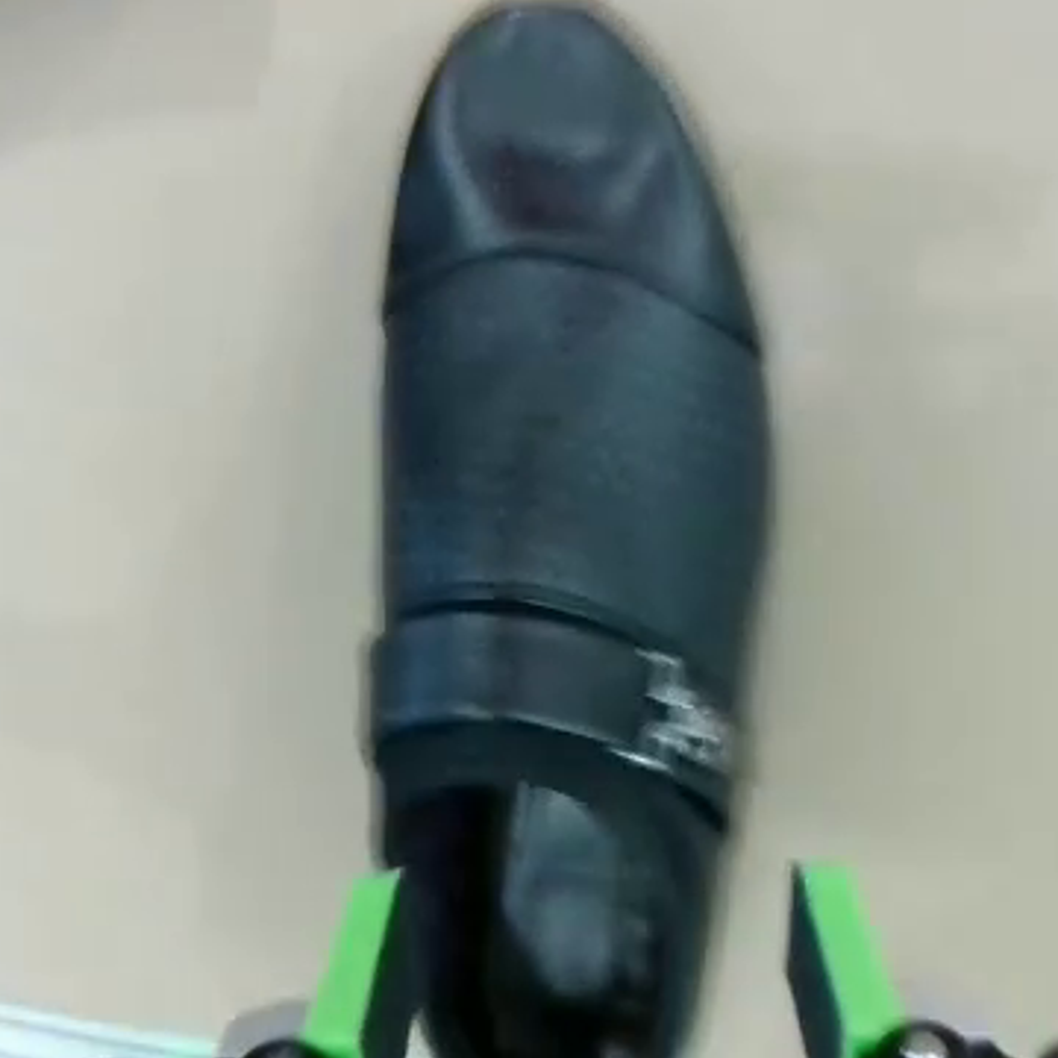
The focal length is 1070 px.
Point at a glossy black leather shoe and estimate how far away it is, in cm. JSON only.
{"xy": [577, 418], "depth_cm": 21.6}
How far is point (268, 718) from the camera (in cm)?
30.5
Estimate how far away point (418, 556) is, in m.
0.216
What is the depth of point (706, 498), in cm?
22.8
